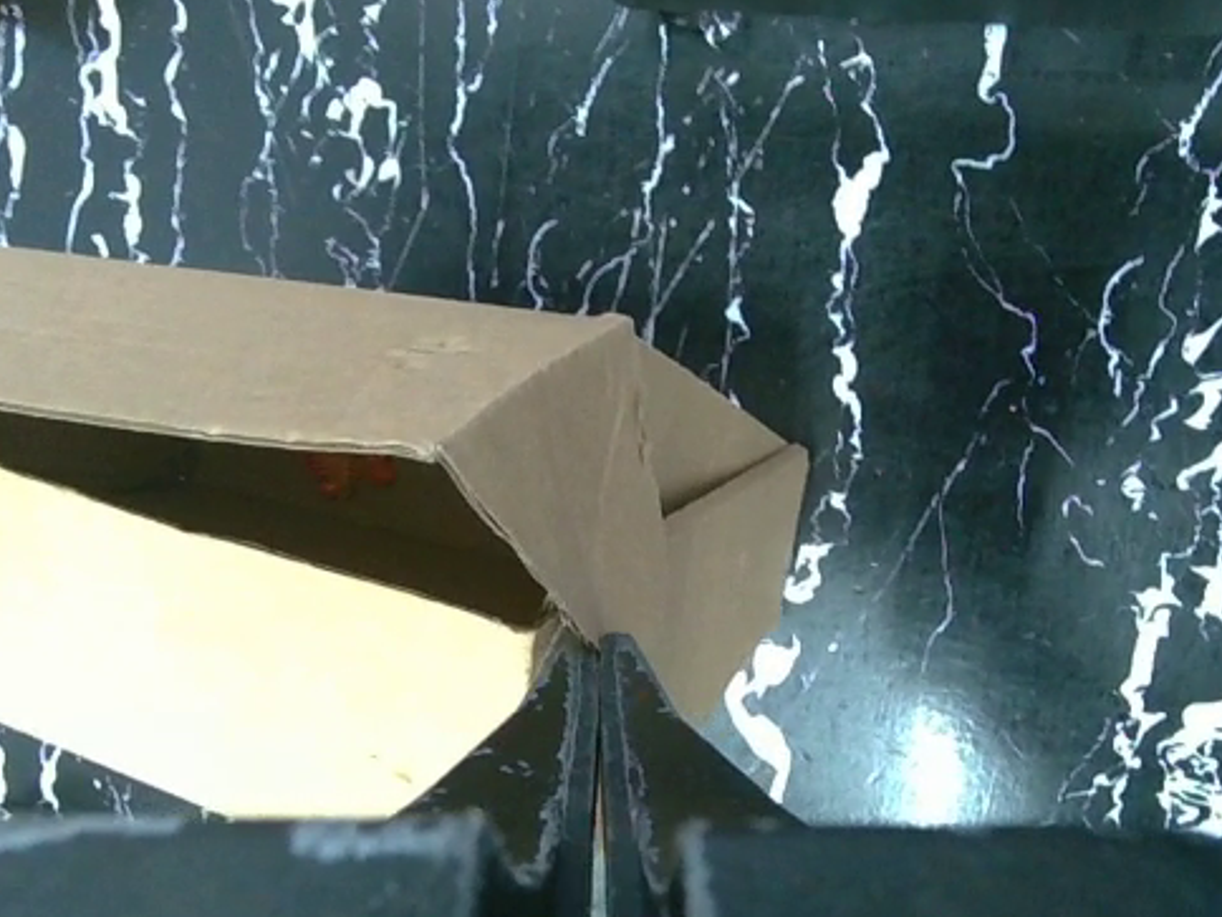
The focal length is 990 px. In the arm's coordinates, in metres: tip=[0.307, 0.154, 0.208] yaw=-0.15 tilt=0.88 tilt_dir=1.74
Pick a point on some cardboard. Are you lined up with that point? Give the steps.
Cardboard: pixel (61, 521)
Where the gripper would land, going straight down: (812, 550)
Error right in the image ≈ -0.114 m
Error up in the image ≈ 0.018 m
Image right, in the arm's axes = (cos(yaw), sin(yaw)) = (cos(-0.15), sin(-0.15)) = (0.989, -0.149)
Image up, in the arm's axes = (-sin(yaw), cos(yaw)) = (0.149, 0.989)
Move = error right * image right + error up * image up = -0.114 * (0.989, -0.149) + 0.018 * (0.149, 0.989) = (-0.110, 0.035) m
New position = tip + move = (0.307, 0.154) + (-0.110, 0.035) = (0.197, 0.189) m
Length of the move = sqrt((-0.110)^2 + 0.035^2) = 0.115 m
Lined up (within 0.02 m)? 0.115 >= 0.02, so no
